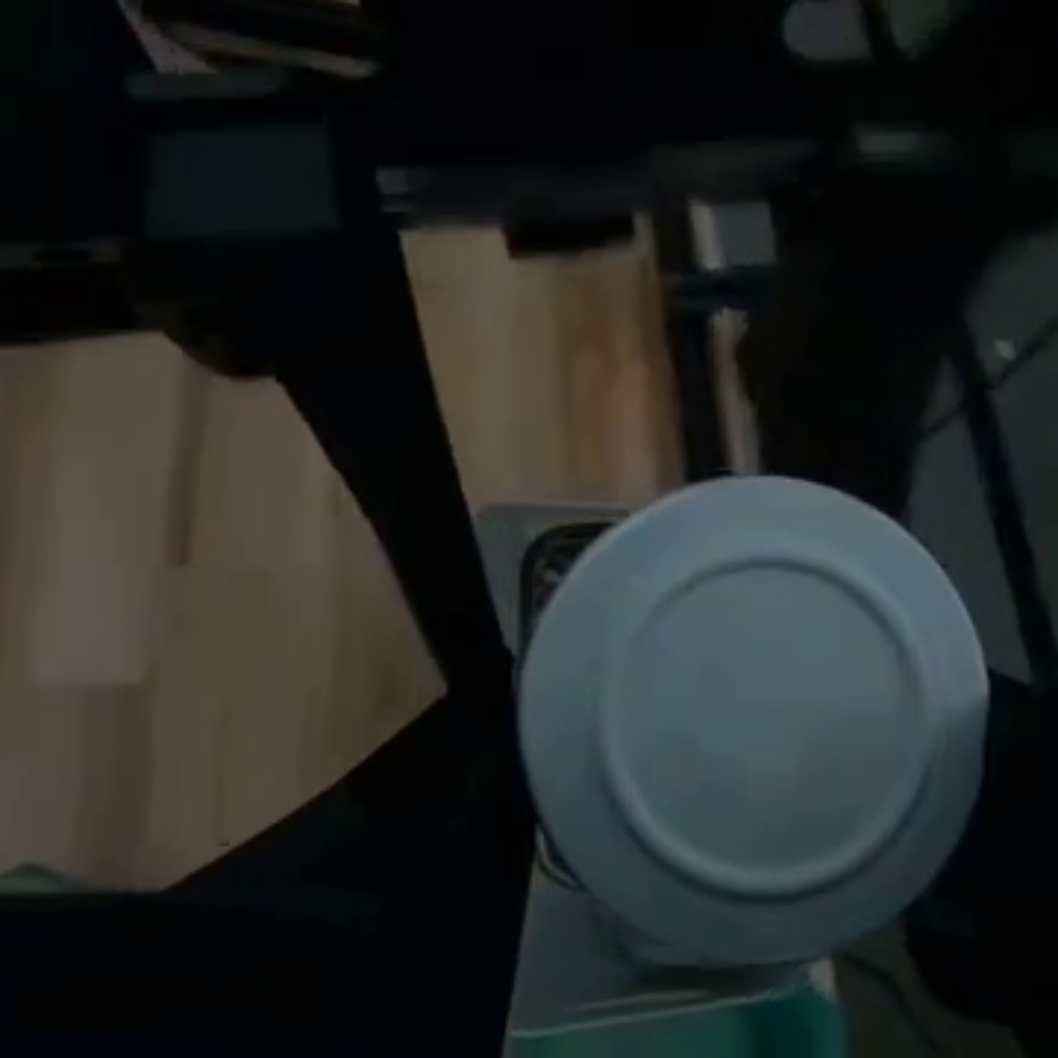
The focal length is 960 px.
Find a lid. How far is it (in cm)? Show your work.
Location: (753, 671)
Edge pixels: (545, 824), (966, 614)
Size in the image = √((966 - 545)² + (824 - 614)²) = 470 px
True size ≈ 4.6 cm
Distance from the camera = focal length · true size / size in the image = 960 · 4.6 / 470 = 9.4 cm
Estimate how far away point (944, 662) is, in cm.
9.5
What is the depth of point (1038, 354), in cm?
200.5
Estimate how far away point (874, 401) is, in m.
0.144
